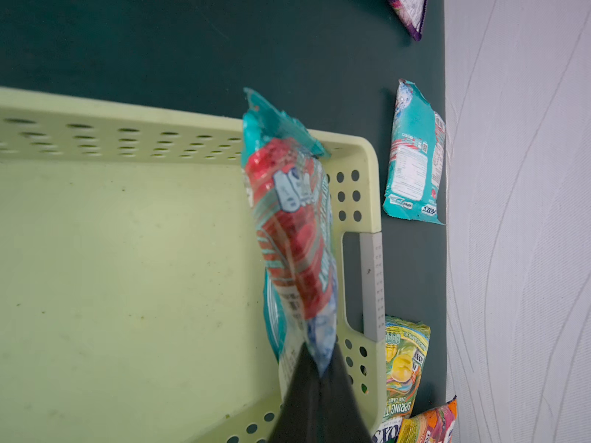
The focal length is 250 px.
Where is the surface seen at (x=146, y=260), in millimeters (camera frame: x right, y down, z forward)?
(-101, 24, 179)

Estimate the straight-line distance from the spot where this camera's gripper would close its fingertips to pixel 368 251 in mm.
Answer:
124

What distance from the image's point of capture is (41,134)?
11.8 centimetres

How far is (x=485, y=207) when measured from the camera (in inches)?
15.64

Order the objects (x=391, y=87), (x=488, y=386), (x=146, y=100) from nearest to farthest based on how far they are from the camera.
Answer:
(x=146, y=100) → (x=391, y=87) → (x=488, y=386)

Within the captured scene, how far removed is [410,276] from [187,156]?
1.150ft

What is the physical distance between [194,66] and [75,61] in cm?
7.0

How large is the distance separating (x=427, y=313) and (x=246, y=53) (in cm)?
43.8

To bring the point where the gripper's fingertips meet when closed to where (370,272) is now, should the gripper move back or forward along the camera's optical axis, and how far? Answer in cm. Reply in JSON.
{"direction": "forward", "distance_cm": 10.9}

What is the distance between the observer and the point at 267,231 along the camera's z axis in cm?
7.3

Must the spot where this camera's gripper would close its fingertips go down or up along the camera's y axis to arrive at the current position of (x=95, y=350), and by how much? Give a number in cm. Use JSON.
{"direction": "down", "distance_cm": 2.6}

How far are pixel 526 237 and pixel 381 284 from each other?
321 millimetres

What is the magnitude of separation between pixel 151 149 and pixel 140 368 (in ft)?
0.450

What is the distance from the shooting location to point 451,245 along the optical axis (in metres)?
0.440

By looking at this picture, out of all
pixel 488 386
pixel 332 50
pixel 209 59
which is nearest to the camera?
pixel 209 59

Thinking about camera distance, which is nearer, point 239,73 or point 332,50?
point 239,73

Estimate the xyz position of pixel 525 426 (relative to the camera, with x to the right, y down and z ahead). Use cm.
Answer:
(35.7, 29.7, 36.3)

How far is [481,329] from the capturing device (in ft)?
1.334

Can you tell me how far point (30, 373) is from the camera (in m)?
0.151

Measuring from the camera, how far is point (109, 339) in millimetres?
170

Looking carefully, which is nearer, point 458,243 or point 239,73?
point 239,73

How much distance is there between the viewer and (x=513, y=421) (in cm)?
37.4

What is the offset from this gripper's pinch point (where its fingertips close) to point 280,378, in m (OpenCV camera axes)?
(-0.014, 0.012, 0.010)

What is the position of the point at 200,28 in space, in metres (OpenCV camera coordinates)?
(-0.074, -0.140, 0.197)

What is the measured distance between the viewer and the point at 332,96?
28.0cm

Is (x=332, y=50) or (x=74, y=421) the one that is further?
(x=332, y=50)

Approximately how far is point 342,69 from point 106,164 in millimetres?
252
